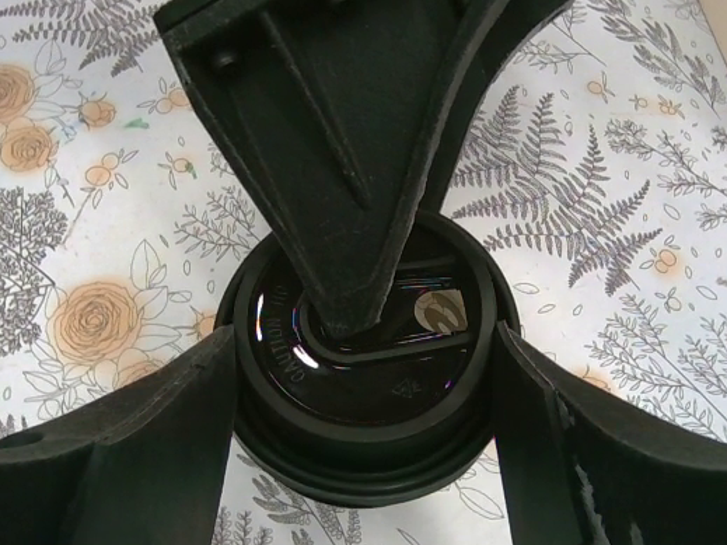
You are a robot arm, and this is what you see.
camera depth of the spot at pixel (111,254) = 27 centimetres.
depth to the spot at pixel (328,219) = 14 centimetres.
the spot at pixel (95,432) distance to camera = 8 centimetres.
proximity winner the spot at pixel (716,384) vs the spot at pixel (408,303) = The spot at pixel (408,303).
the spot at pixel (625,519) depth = 7 centimetres.
